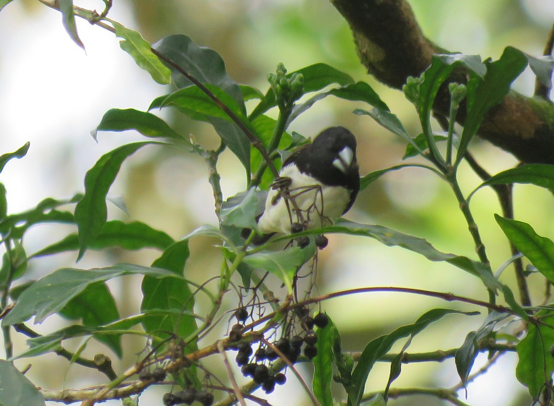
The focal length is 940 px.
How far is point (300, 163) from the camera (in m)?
0.83
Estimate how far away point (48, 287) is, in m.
0.55
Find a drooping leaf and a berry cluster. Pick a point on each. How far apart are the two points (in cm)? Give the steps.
Drooping leaf: pixel (410, 245), depth ≈ 53.1 cm
Berry cluster: pixel (269, 352), depth ≈ 57.1 cm
Difference across the image ≈ 10.4 cm
Depth difference = 57.1 - 53.1 = 4.0 cm
Total distance = √(difference across the image² + depth difference²) = √(10.4² + 4.0²) = 11.1 cm
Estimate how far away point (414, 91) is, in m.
0.66
